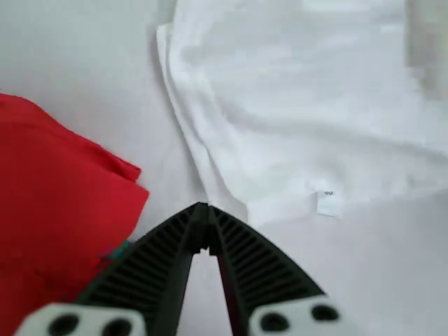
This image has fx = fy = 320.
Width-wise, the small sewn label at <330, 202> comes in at 0.016 metres.
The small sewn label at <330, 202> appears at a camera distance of 0.199 metres.
